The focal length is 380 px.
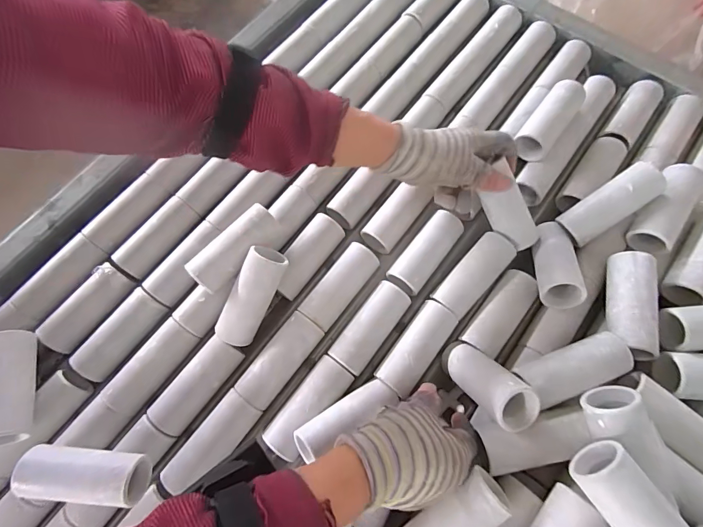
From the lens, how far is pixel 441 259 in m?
0.432

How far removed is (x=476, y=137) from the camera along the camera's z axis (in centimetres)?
37.2

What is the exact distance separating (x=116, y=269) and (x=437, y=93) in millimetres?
441

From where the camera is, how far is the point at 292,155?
0.293 meters

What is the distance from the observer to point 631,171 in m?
0.403

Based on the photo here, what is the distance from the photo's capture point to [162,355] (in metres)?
0.401

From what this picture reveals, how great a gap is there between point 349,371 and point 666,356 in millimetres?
296

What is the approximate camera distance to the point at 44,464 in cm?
33.0

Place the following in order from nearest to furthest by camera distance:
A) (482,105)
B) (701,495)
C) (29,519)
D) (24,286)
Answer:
1. (701,495)
2. (29,519)
3. (24,286)
4. (482,105)

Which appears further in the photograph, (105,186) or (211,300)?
(105,186)

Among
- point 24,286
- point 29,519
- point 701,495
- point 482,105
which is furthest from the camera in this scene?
point 482,105

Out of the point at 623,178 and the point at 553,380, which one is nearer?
the point at 553,380

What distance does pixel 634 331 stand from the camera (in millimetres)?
351

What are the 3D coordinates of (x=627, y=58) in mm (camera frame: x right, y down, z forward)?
(370, -275, 516)

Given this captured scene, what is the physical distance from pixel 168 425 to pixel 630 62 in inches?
27.96

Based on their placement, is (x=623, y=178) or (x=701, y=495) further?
(x=623, y=178)

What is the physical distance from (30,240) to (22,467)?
0.797ft

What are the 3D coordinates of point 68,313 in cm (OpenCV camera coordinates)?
(-30.6, 5.4, 41.5)

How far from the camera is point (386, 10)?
0.545m

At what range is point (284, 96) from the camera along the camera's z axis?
28.1 centimetres

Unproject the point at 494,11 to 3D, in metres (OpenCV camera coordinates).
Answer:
(0.203, -0.357, 0.546)

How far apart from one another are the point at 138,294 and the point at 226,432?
17.9cm

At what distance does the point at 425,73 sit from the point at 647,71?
0.955 ft
